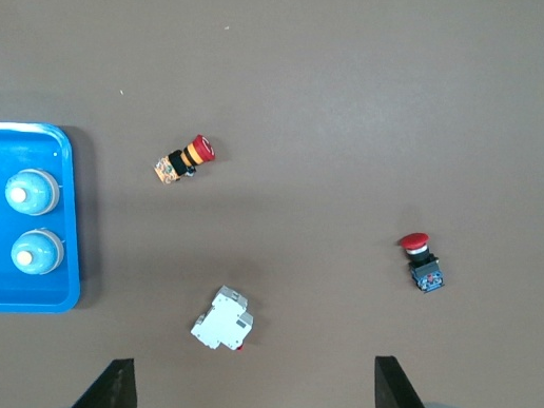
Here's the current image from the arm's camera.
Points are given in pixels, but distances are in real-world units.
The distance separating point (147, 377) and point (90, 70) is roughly 45.4 cm.
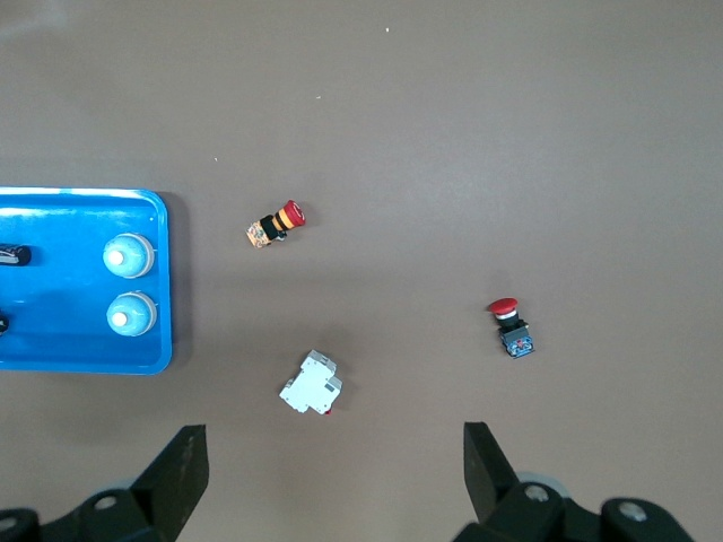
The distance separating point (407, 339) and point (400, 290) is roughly 7.2 cm.
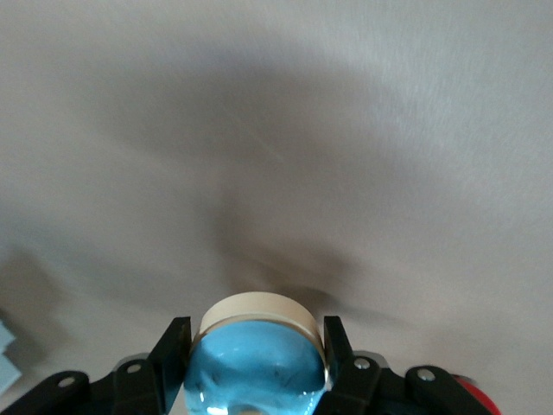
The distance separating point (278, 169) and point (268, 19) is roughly 6.0 cm.
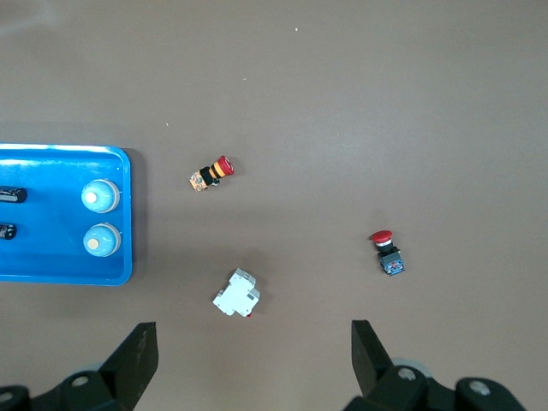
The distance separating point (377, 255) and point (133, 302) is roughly 49.1 cm.
